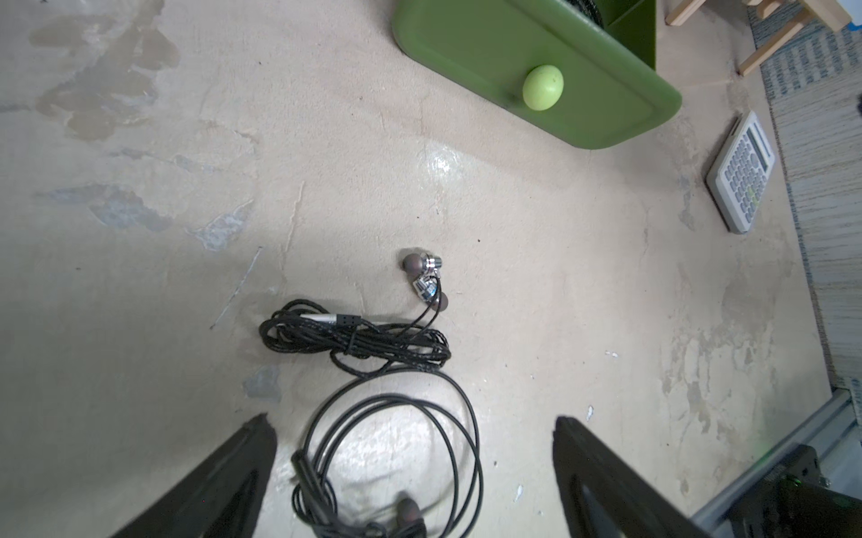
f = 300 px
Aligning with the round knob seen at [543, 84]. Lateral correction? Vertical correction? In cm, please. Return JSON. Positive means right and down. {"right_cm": 7.6, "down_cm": -9.5}
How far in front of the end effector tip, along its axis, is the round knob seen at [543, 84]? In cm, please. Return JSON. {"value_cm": 14.5}
